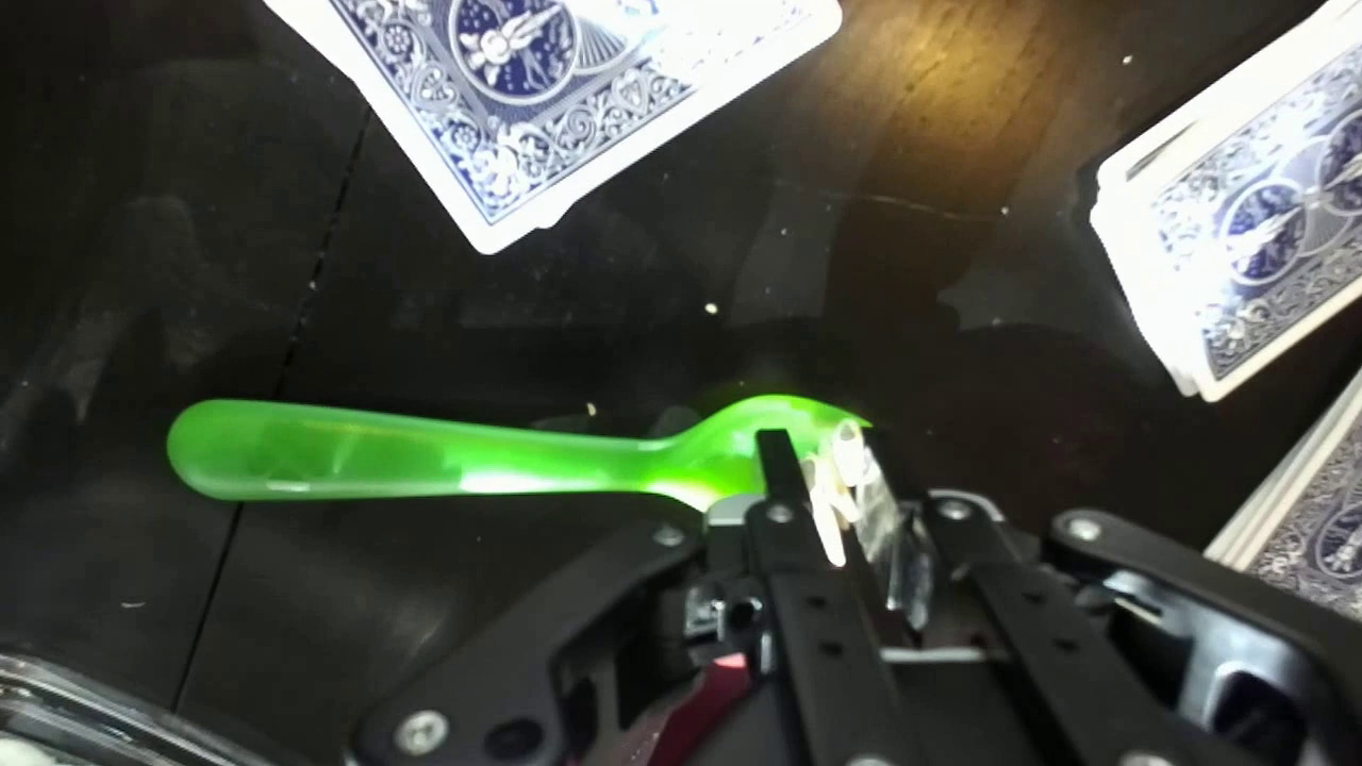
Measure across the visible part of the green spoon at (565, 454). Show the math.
Actual size ≈ 13.7 cm
Edges: (169, 459), (818, 452)
Size in the image = sqrt((818 - 169)^2 + (459 - 452)^2) = 649 px
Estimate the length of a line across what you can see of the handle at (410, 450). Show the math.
Actual size ≈ 10.3 cm
Edges: (167, 450), (664, 450)
Size in the image = 664 - 167 = 497 px
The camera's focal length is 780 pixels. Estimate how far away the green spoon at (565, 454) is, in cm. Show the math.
Depth = focal length * actual size / size in the image = 780 * 13.7 / 649 = 16.5 cm
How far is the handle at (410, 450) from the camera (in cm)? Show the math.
Depth = focal length * actual size / size in the image = 780 * 10.3 / 497 = 16.2 cm
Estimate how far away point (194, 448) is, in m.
0.161
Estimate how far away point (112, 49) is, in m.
0.143
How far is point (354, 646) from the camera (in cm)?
18.8
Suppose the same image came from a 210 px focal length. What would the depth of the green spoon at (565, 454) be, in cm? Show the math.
Depth = focal length * actual size / size in the image = 210 * 13.7 / 649 = 4.4 cm
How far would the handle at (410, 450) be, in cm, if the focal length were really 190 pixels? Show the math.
Depth = focal length * actual size / size in the image = 190 * 10.3 / 497 = 3.9 cm
